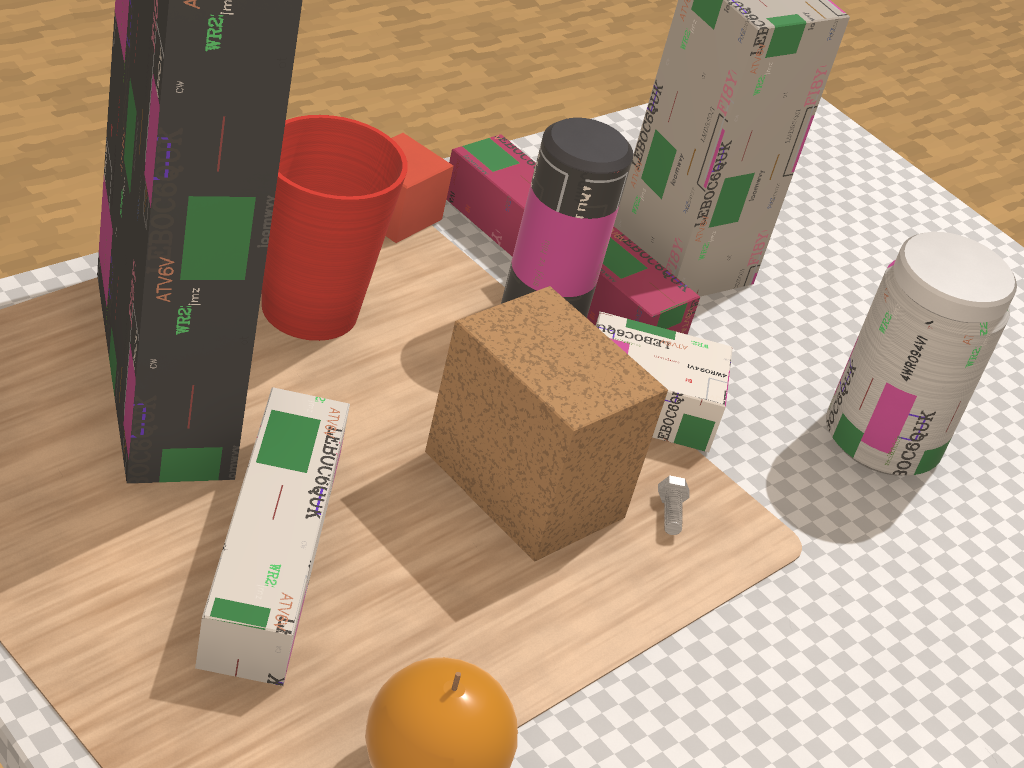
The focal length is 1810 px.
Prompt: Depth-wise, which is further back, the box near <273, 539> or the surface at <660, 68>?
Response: the surface at <660, 68>

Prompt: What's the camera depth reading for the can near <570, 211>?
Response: Close to 103.3 cm.

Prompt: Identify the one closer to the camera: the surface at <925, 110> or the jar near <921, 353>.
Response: Should be the jar near <921, 353>.

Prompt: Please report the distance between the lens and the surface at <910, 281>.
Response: It's 100.1 cm away.

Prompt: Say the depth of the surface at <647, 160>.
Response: 114.6 cm.

